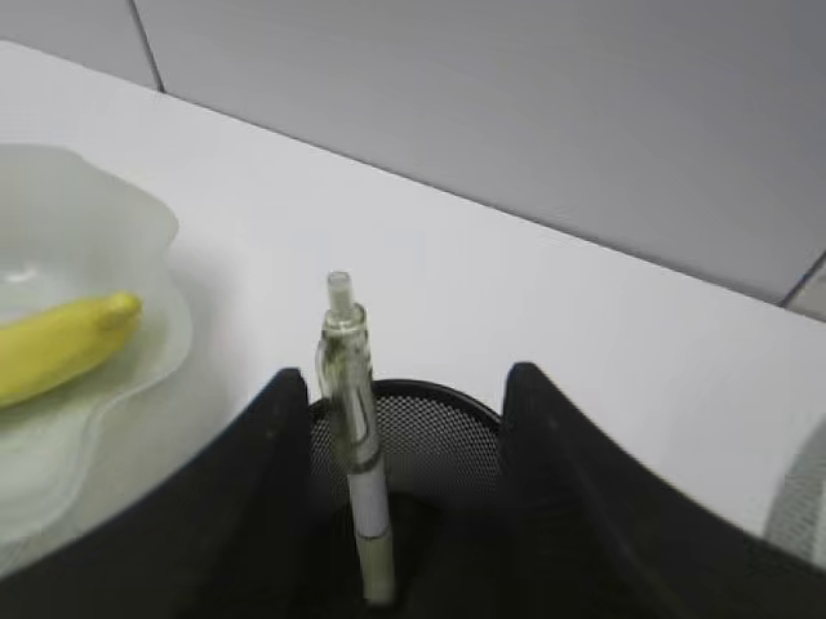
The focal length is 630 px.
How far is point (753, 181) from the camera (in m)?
0.27
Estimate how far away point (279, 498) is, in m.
0.09
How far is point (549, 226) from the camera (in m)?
0.34
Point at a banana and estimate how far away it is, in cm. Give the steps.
Pixel: (49, 347)
Endpoints: (55, 309), (78, 376)
Apparent span = √((78 − 55)² + (376 − 309)²) = 71 px
Actual span ≈ 2.8 cm
Distance from the camera = focal length × actual span / apparent span = 630 × 2.8 / 71 = 24.8 cm
